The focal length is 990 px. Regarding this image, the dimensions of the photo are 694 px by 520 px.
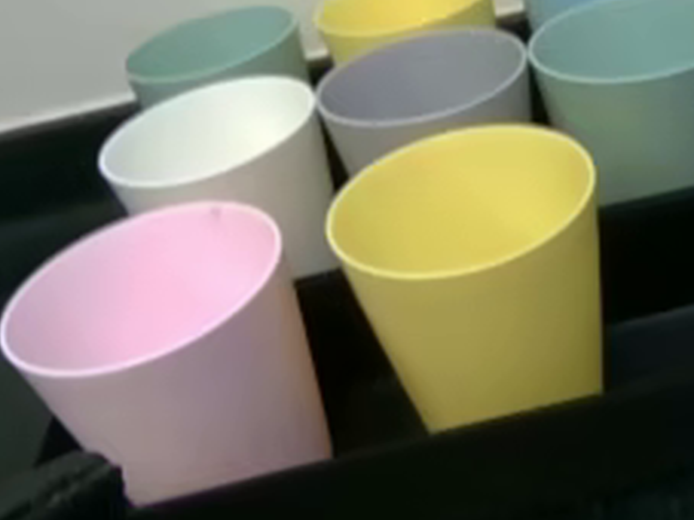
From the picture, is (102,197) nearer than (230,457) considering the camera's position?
No

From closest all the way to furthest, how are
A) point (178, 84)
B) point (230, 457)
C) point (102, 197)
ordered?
point (230, 457) → point (178, 84) → point (102, 197)

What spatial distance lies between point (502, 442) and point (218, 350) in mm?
77

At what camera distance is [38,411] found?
1.342 feet

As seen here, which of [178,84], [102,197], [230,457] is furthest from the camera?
[102,197]

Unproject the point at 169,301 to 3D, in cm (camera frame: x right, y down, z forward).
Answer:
(-5.0, 1.2, 30.8)

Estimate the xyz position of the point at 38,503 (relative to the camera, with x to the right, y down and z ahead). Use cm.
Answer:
(-2.6, 2.1, 9.3)

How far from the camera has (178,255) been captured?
1.002ft

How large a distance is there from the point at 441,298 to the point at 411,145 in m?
0.06

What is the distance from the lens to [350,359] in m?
0.35

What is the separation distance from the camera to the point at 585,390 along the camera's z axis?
27.6 centimetres

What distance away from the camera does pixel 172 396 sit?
255 millimetres

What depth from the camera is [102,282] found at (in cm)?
30.0

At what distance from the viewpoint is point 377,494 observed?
0.28 metres

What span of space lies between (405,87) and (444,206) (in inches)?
3.85

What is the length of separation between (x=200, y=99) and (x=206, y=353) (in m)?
0.16

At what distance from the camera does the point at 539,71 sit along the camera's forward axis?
333 millimetres

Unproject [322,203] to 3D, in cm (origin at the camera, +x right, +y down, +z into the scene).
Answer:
(-0.7, -2.0, 36.4)

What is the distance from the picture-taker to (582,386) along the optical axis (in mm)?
275

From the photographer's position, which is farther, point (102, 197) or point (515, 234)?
point (102, 197)

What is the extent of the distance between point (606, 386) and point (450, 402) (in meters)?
0.07
